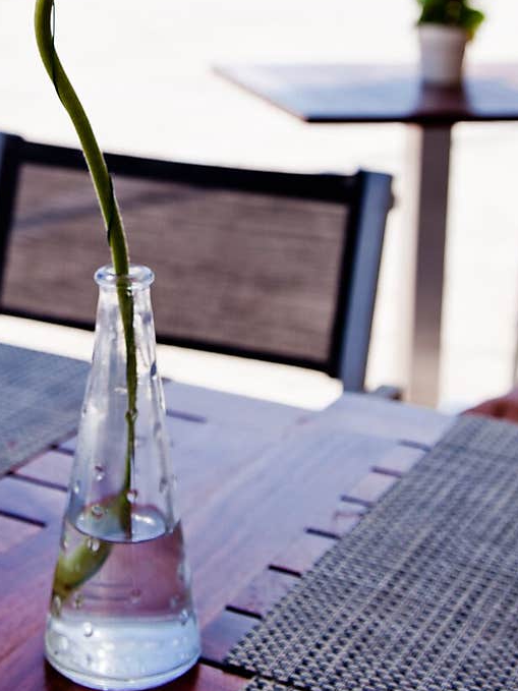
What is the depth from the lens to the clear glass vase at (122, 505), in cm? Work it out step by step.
Opposite edges: (130, 267), (130, 690)
True size across the line of sight: about 19.3 cm
Size in the image = 690 - 267 = 423 px
Focal length: about 1330 px
Depth = focal length * true size / size in the image = 1330 * 19.3 / 423 = 60.7 cm
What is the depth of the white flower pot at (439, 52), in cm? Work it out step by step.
Opposite edges: (440, 25), (440, 89)
True size across the line of sight: about 9.8 cm
Size in the image = 89 - 25 = 64 px
Depth = focal length * true size / size in the image = 1330 * 9.8 / 64 = 203.7 cm
